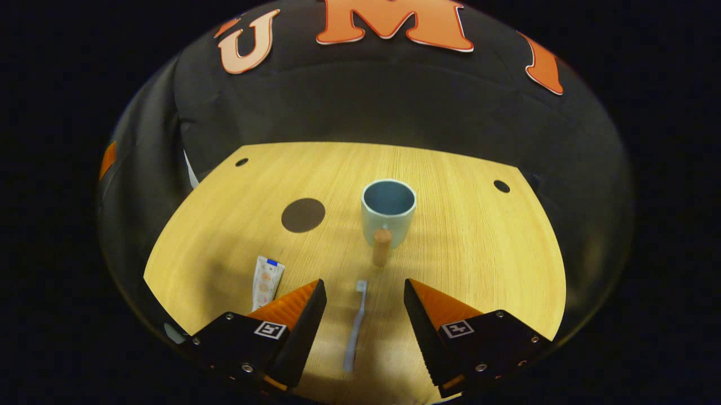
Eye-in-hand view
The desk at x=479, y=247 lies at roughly 27.5 centimetres from the camera.
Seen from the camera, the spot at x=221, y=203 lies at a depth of 39.4 centimetres.
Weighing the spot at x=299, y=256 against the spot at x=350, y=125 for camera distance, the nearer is the spot at x=299, y=256.
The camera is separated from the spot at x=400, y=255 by 28.4 centimetres.
